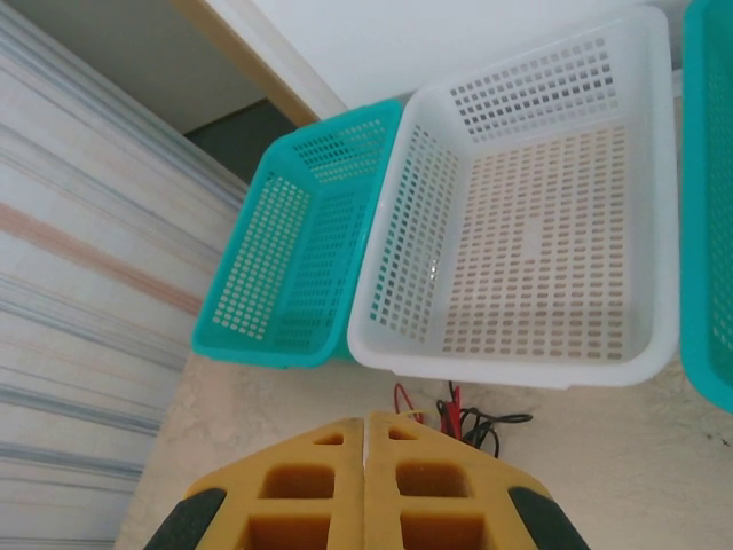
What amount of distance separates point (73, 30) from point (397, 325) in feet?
11.237

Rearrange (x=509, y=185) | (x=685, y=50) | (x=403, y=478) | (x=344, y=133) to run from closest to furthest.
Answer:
1. (x=403, y=478)
2. (x=685, y=50)
3. (x=509, y=185)
4. (x=344, y=133)

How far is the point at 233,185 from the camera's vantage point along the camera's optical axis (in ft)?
2.956

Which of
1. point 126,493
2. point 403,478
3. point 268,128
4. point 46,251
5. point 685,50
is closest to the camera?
point 403,478

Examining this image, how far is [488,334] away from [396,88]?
41.4cm

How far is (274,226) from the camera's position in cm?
69.6

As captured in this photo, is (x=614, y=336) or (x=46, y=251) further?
(x=46, y=251)

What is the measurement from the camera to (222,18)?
2.091 ft

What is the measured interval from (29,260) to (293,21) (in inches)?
20.43

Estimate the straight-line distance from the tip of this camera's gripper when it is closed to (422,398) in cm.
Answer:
39.8

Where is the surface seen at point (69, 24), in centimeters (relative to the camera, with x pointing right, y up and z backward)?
(-184.8, 155.3, -280.7)

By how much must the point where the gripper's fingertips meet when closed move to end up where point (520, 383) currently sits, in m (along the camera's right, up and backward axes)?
(0.110, -0.044, -0.223)

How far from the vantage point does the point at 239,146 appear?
3025 mm

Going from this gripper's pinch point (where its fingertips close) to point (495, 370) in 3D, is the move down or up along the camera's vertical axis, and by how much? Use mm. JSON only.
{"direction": "down", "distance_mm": 38}

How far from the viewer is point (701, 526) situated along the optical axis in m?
0.304

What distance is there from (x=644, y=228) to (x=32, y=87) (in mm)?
827

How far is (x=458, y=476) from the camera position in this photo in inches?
2.77

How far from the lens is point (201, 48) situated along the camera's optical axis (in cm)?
272.8

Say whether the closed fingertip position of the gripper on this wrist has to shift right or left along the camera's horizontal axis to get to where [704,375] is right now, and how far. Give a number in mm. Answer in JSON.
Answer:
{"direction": "right", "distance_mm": 193}

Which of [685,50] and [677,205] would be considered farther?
[685,50]

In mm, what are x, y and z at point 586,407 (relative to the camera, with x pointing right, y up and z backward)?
(188, -113, -377)

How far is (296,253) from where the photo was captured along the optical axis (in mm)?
707

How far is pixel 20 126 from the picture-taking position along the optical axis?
0.659m

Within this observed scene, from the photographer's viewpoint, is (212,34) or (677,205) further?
(212,34)

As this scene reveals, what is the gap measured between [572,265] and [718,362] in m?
0.180

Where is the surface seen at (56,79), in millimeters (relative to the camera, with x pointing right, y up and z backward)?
(-474, 297, -690)

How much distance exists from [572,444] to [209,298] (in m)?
0.467
